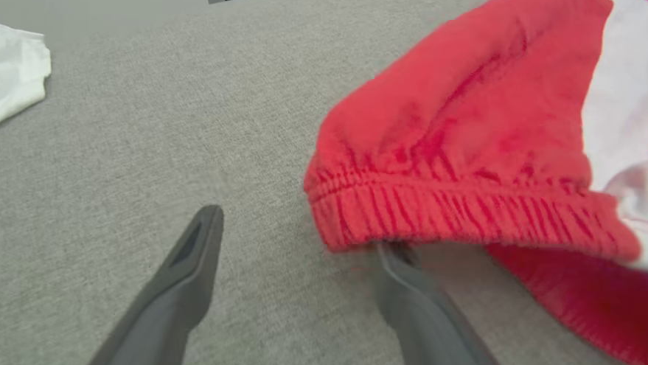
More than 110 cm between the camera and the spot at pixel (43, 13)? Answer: no
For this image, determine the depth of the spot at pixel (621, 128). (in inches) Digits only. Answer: 6.6
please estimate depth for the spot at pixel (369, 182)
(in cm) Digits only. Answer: 9.5
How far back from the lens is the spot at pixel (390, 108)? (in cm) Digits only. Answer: 10.6
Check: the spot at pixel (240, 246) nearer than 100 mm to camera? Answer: no
